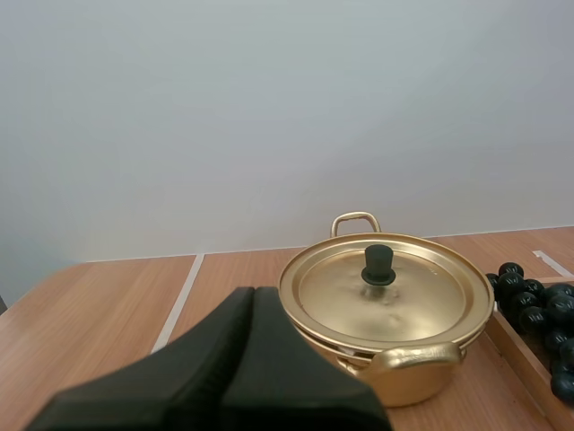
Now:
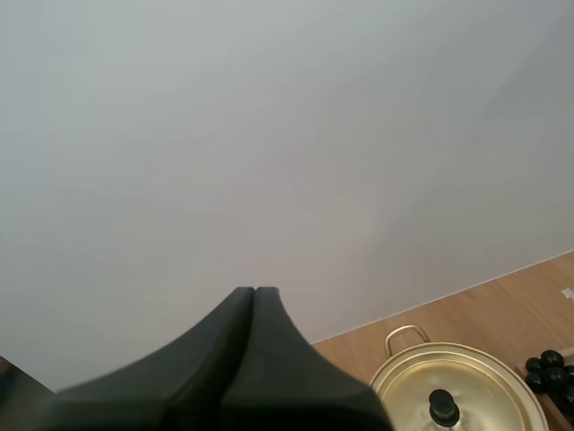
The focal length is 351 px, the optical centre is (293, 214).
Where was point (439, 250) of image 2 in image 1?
[416, 173]
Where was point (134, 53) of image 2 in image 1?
out of view
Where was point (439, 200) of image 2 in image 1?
[431, 109]
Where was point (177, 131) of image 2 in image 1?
out of view
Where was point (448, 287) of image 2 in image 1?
[414, 227]
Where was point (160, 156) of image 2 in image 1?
out of view
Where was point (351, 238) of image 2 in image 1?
[328, 122]
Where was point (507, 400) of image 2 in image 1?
[453, 280]
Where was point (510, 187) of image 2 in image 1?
[506, 120]
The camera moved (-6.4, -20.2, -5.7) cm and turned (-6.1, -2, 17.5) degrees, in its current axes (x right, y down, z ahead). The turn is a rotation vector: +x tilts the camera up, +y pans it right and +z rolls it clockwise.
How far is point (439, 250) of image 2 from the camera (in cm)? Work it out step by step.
Match in image 1: (416, 173)
Lens distortion: small
With the camera's turn undone = (416, 173) rotated by (6.1, 2, -17.5) degrees = (408, 96)
Disparity in y = 96 - 250 = -154 px
Pixels from centre = 96 - 214 = -118 px
Depth = (focal length * move down - pixels from centre * move ahead) / disparity = (351 * (-20.2) - (-118) * (-5.7)) / (-154) = (-7090.2 - 672.6) / (-154) = -7762.8 / (-154) = 50.4 cm
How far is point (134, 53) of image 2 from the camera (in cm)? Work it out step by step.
Match in image 1: out of view, so can't triangulate
Estimated depth: about 33.3 cm
